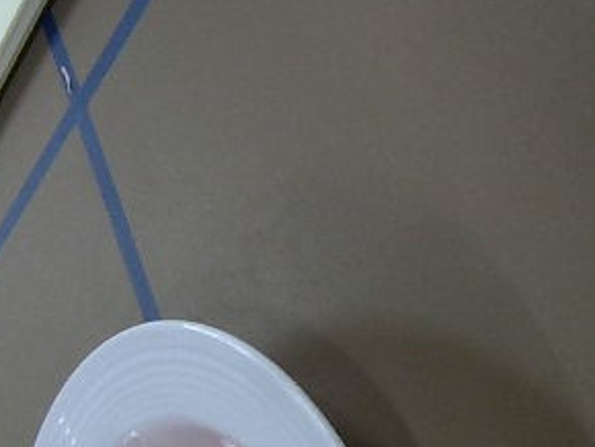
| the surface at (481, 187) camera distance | 250 mm |
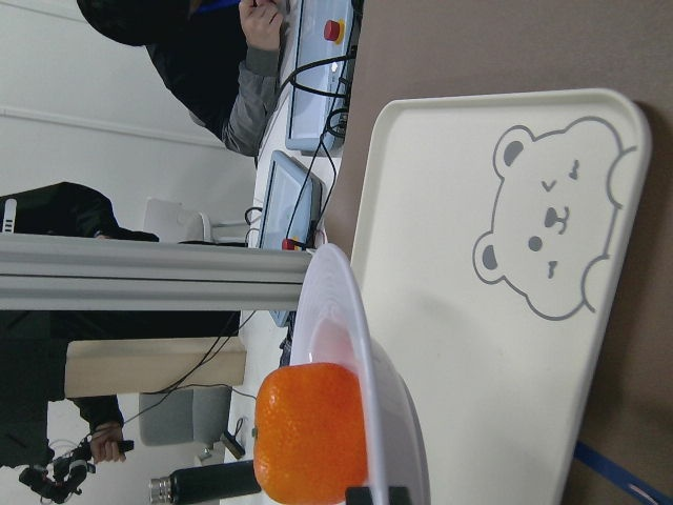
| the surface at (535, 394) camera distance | 287 mm |
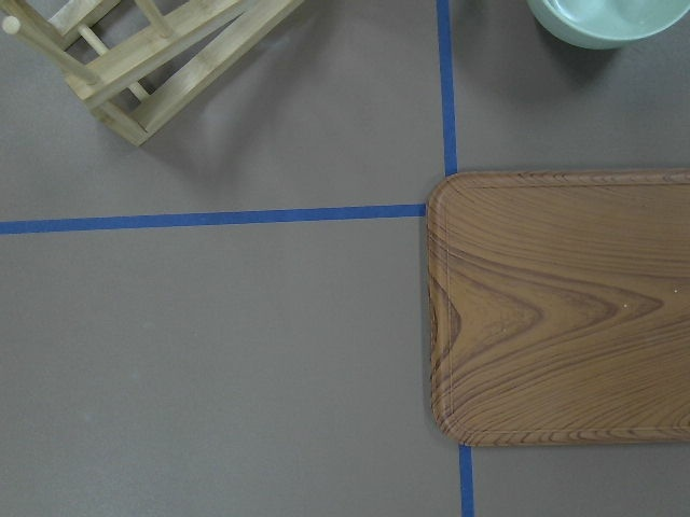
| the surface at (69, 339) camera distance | 406 mm |
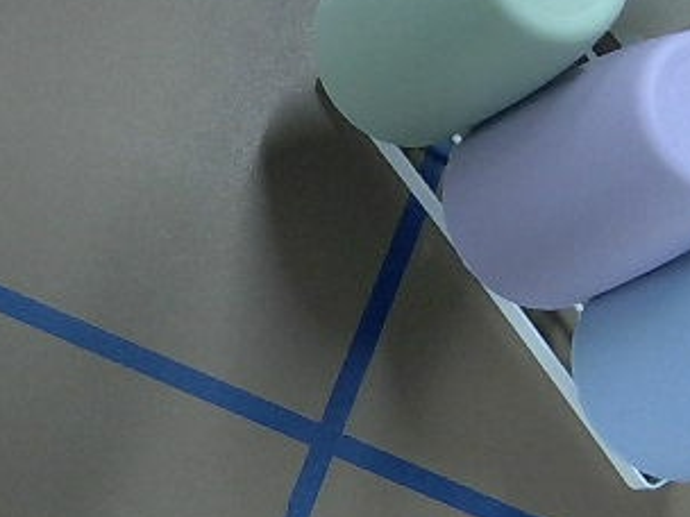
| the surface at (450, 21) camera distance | 326 mm |
